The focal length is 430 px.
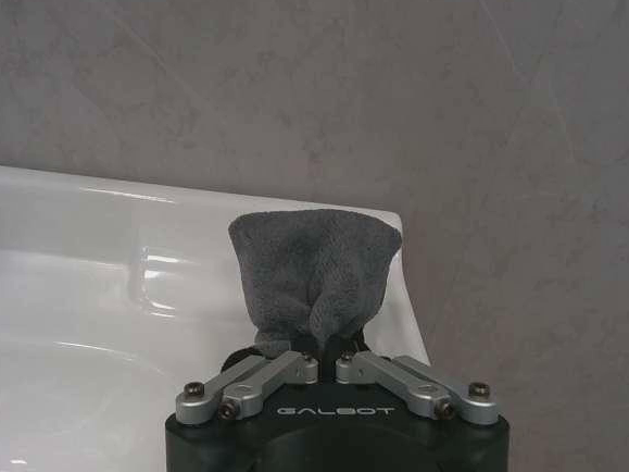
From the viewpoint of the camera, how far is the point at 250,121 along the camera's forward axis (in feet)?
1.07

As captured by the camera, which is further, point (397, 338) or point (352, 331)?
point (397, 338)

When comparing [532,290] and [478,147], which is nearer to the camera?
[478,147]

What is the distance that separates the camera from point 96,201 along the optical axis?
1.093 ft

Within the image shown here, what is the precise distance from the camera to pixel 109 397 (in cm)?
26.8

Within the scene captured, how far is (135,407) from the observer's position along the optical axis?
10.32 inches

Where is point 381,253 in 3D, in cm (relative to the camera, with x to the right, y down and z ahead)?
(3.6, 1.0, 22.9)

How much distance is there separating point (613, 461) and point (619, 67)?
21.08 inches

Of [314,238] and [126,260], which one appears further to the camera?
[126,260]

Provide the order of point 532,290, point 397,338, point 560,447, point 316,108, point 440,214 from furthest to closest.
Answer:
point 560,447
point 532,290
point 440,214
point 316,108
point 397,338

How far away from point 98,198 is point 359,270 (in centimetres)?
23.1

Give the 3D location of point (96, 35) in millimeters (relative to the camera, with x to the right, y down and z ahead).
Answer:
(-151, -139, 291)

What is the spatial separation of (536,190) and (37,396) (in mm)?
407

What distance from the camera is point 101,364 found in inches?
11.12

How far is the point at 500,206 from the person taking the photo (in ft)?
1.22

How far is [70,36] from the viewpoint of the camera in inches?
11.44

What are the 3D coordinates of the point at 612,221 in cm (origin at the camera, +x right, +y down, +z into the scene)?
(26.3, -1.3, 38.2)

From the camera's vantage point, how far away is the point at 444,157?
1.135 feet

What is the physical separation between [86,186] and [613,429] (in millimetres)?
663

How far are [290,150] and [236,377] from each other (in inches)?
8.86

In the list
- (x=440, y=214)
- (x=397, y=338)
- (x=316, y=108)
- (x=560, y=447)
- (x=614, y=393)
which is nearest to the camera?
(x=397, y=338)

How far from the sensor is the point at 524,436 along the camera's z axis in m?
0.55

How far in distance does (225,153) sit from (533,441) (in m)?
0.54
